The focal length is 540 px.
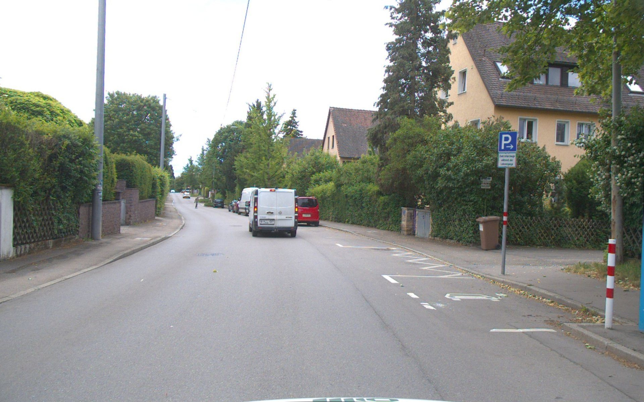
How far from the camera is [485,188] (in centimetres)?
1900

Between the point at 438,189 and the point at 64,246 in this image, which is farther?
the point at 438,189

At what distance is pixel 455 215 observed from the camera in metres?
20.5

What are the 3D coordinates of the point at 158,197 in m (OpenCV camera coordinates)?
(-10.68, 0.00, 34.24)

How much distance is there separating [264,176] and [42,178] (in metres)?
54.3

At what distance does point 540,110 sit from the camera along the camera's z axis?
26699 mm

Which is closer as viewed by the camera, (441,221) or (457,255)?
(457,255)

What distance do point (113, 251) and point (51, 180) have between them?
2676mm

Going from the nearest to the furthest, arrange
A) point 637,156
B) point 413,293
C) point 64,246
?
point 413,293, point 637,156, point 64,246

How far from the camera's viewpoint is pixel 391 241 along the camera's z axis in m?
21.5

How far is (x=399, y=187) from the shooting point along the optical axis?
82.5ft

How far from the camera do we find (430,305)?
8382 mm

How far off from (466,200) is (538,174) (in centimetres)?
298

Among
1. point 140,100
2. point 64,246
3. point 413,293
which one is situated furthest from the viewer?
point 140,100

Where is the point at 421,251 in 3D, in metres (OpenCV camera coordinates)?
(3.04, 1.64, 17.43)

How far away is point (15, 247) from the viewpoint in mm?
11936

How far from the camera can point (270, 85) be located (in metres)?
70.7

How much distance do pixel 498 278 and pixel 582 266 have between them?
8.82 ft

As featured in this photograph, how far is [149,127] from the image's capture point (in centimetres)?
5578

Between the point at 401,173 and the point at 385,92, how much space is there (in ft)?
12.5

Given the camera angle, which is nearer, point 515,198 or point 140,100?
point 515,198

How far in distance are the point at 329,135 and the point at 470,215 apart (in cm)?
4350

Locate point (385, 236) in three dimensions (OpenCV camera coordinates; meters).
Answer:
(2.63, 1.65, 24.60)
